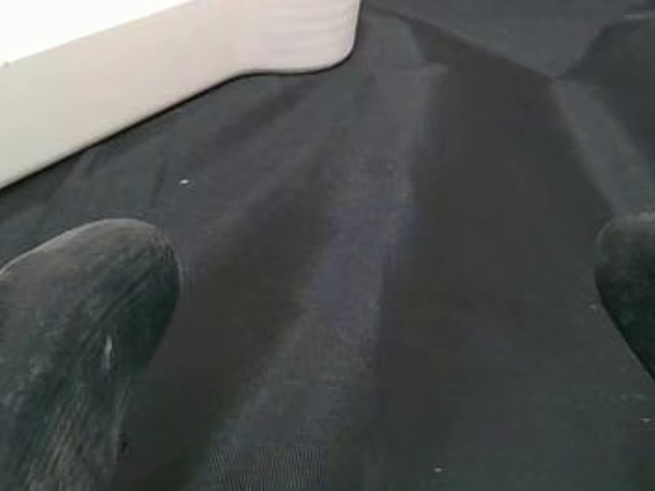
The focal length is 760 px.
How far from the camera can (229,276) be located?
0.20m

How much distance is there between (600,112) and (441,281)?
0.12 meters

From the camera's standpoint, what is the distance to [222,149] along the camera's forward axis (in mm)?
255

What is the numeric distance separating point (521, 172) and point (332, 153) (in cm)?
6.5

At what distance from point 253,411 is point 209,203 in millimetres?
83

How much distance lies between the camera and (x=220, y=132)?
26.3 centimetres

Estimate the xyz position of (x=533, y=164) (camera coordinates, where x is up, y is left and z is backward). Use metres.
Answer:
(0.028, -0.070, -0.259)

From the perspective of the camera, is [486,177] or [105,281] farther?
[486,177]

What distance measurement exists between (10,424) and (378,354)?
0.12 m

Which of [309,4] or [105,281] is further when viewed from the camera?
[309,4]

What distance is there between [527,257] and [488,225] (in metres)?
0.02

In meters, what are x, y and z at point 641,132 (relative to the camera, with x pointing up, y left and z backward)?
(0.040, -0.112, -0.267)

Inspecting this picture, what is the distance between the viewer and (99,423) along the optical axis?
0.252 feet

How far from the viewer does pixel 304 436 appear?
16.1 centimetres

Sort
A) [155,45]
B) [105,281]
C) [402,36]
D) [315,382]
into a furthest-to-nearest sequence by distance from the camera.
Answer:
[402,36] > [155,45] > [315,382] > [105,281]

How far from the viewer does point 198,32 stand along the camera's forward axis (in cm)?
26.0

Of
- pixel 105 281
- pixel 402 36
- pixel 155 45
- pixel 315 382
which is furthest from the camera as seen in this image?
pixel 402 36

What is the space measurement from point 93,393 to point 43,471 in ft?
0.04

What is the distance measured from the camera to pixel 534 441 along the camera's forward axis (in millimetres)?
164

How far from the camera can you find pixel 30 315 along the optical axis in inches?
2.81

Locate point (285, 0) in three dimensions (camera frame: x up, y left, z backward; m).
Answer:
(0.092, 0.016, -0.276)

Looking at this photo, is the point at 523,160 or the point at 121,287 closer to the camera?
the point at 121,287

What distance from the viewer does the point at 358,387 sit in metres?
0.17
